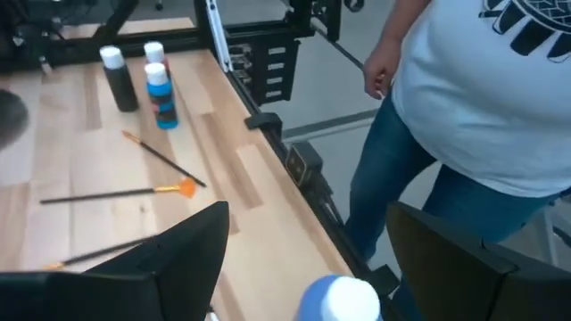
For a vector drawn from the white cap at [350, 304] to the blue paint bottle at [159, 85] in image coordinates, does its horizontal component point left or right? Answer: Left.
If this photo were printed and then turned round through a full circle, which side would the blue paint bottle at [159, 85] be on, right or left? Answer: Left.
